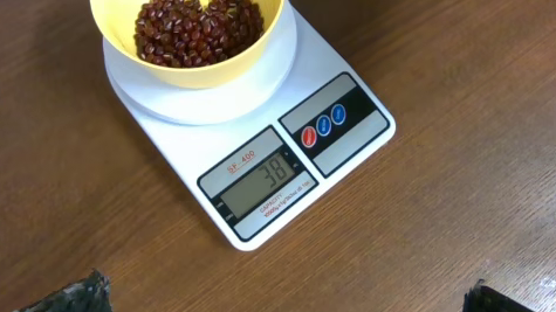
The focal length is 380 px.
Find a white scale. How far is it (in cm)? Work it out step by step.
Position in the image: (261, 138)
Opposite edges: (165, 157), (318, 34)
Apparent span = √((318 - 165)² + (157 - 34)²) = 196 px
Physical span ≈ 15.0 cm
Distance = focal length · physical span / apparent span = 380 · 15.0 / 196 = 29.1 cm
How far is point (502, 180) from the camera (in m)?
0.298
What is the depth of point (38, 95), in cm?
30.1
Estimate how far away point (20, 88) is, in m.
0.302
